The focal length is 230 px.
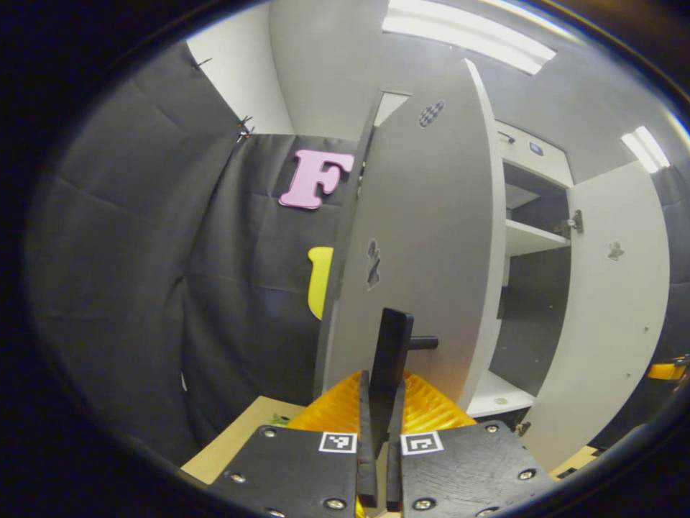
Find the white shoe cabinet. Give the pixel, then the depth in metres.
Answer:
(530, 237), 0.242 metres

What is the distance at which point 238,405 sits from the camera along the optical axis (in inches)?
18.51

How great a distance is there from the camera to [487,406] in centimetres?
21.2

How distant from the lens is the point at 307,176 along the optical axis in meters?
0.552

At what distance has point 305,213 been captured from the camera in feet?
1.770

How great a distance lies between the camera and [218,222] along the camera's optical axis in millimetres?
536

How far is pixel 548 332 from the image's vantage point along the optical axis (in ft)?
0.760

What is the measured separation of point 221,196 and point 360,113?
133.8 centimetres

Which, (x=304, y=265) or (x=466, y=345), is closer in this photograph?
(x=466, y=345)

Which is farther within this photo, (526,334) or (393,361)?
(526,334)

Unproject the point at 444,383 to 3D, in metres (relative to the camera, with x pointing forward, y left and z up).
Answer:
(0.097, -0.050, -0.076)

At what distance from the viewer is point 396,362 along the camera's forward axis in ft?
0.353

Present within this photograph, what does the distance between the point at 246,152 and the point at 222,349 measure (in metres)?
0.614

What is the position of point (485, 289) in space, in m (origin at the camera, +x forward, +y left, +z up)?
(0.091, -0.064, -0.016)

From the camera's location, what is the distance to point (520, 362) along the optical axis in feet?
0.891

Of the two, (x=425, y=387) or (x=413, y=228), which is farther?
(x=413, y=228)

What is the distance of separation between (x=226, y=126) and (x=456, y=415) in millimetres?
838

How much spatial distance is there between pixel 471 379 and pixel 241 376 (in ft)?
1.929
